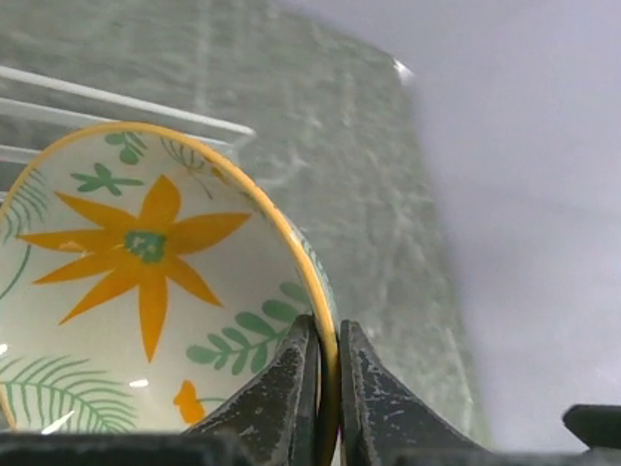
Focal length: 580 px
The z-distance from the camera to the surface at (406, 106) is 826 mm.
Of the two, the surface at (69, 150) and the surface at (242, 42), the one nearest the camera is the surface at (69, 150).
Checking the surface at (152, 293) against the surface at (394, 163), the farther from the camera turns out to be the surface at (394, 163).
